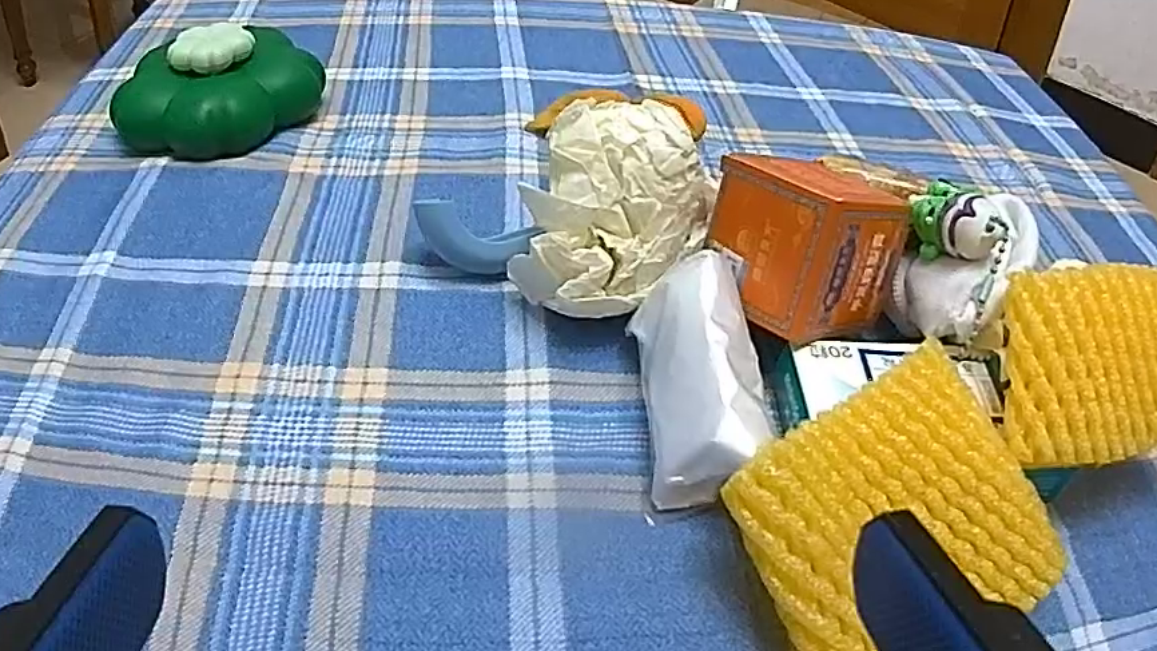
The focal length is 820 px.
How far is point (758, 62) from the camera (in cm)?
42.0
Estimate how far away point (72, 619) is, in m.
0.08
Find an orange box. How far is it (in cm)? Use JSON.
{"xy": [810, 234], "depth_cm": 21.8}
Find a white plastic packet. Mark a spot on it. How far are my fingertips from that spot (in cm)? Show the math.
Where the fingertips would meet: at (513, 491), depth ~ 13.1 cm
White plastic packet: at (707, 409), depth ~ 19.9 cm
Ahead = object depth - fingertip depth = 19.9 - 13.1 = 6.8 cm
Right of the fingertips ~ 4.8 cm
Down from the fingertips ~ -0.2 cm
Straight-line distance = sqrt(ahead**2 + right**2 + down**2) = sqrt(6.8**2 + 4.8**2 + (-0.2)**2) = 8.3 cm
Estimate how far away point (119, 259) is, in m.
0.27
